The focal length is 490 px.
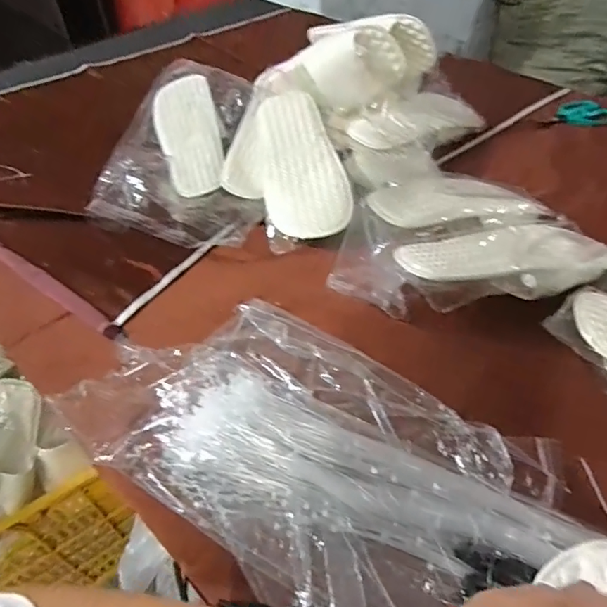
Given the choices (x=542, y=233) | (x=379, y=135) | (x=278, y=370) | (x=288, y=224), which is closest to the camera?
(x=278, y=370)

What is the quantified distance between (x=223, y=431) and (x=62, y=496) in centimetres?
58.5

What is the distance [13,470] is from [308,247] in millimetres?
631

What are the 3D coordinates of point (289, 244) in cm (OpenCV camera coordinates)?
(-1.8, -7.4, 60.8)

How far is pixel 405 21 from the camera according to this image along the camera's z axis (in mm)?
695

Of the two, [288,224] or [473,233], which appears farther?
[288,224]

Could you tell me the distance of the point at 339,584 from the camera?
347mm

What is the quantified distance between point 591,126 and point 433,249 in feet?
1.88

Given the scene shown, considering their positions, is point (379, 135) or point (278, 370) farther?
point (379, 135)

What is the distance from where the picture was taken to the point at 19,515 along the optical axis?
779 mm

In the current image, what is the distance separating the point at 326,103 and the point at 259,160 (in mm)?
156

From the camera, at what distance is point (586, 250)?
501mm

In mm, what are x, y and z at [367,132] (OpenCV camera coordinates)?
(93, -249, 707)

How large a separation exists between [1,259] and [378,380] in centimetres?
50.1

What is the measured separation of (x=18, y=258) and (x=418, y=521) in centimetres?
56.3

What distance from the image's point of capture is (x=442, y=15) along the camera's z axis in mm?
2153

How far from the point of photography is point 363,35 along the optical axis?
0.69 meters

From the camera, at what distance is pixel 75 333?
1.689 feet

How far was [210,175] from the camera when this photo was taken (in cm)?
71.2

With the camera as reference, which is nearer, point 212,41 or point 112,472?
point 112,472

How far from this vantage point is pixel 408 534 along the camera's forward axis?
0.36 meters

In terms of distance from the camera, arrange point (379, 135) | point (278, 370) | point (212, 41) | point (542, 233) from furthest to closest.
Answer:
point (212, 41) → point (379, 135) → point (542, 233) → point (278, 370)

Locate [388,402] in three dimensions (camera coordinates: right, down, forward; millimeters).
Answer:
(78, 91, 447)
